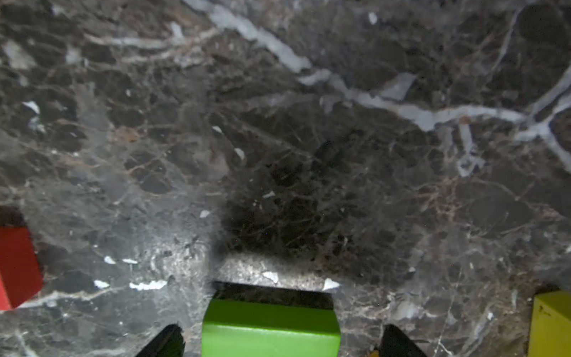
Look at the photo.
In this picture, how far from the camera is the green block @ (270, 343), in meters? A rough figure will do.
I'd estimate 0.10 m.

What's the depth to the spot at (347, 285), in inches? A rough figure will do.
Depth: 4 in.

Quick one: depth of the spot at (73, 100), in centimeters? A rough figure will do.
9 cm from the camera.

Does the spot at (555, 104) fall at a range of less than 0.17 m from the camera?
Yes.

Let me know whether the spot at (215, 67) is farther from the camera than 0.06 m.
Yes.

